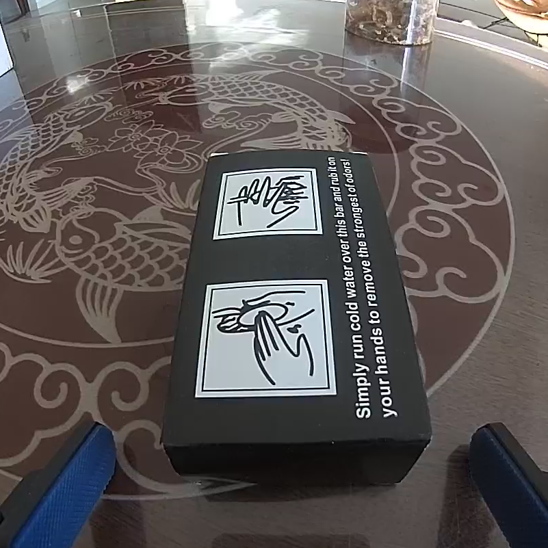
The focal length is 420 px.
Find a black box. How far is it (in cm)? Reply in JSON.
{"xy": [295, 360], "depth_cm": 9.5}
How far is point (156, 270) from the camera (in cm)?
15.4
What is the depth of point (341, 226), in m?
0.12
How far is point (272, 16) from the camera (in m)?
0.36
